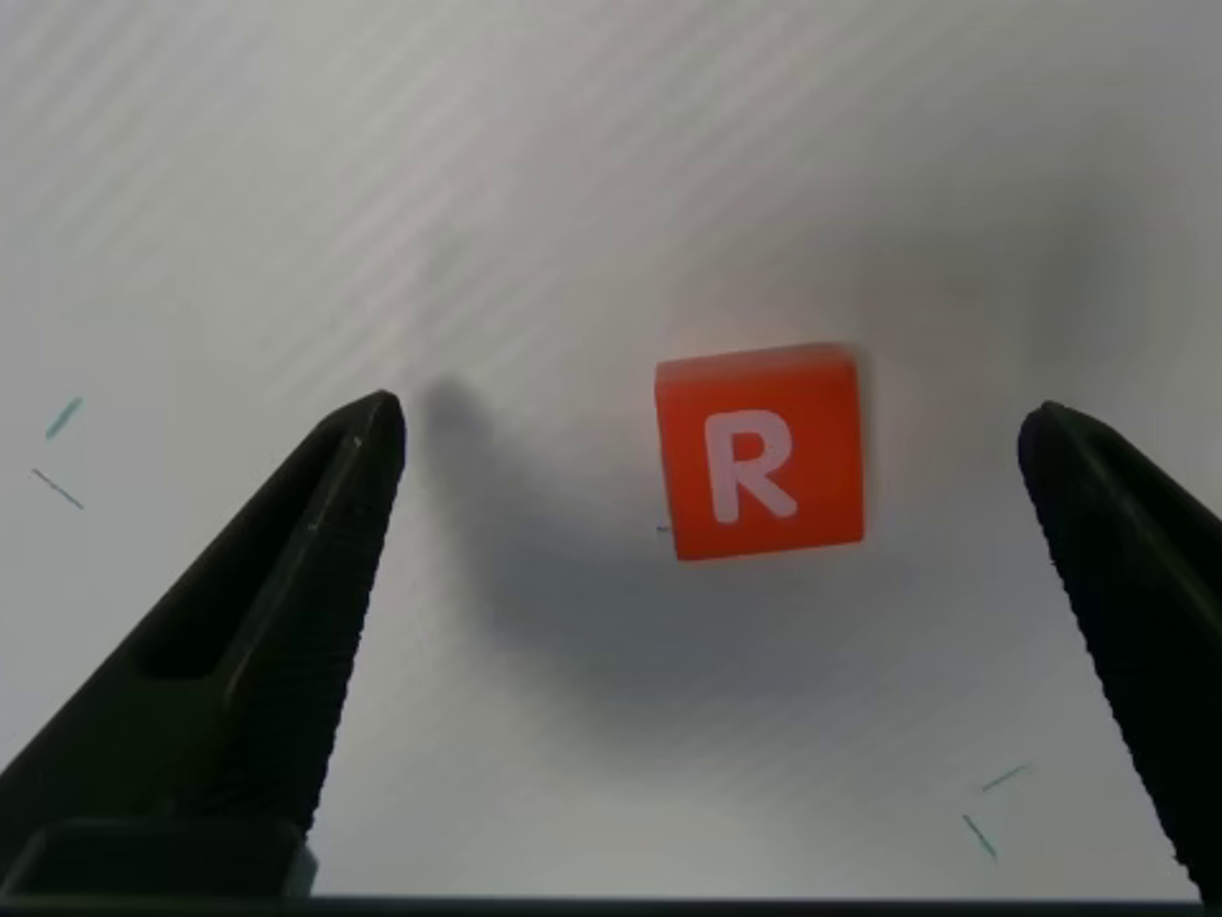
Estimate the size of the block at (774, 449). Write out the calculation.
Actual size ~ 3.0 cm
Opposite edges: (662, 462), (862, 440)
Size in pixels = sqrt((862 - 662)**2 + (462 - 440)**2) = 201 px
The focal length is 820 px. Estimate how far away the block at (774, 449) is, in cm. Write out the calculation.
Distance from the camera = focal length * actual size / size in pixels = 820 * 3.0 / 201 = 12.2 cm
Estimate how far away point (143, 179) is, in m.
0.127
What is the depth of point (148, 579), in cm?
15.0
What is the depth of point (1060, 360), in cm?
13.2
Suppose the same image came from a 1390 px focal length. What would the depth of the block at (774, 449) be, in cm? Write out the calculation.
Distance from the camera = focal length * actual size / size in pixels = 1390 * 3.0 / 201 = 20.7 cm
